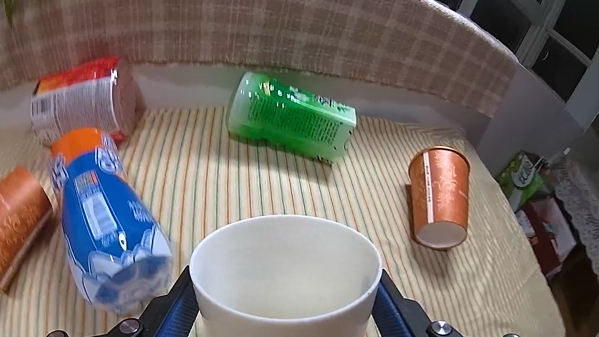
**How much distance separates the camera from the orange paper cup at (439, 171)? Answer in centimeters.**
It's 23.6cm away.

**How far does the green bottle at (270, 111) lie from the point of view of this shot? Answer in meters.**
That's 0.242m.

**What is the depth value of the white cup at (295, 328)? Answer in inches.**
2.9in.

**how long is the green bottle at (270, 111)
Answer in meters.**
around 0.115m

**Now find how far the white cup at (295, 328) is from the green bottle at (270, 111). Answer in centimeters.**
It's about 20.6cm.

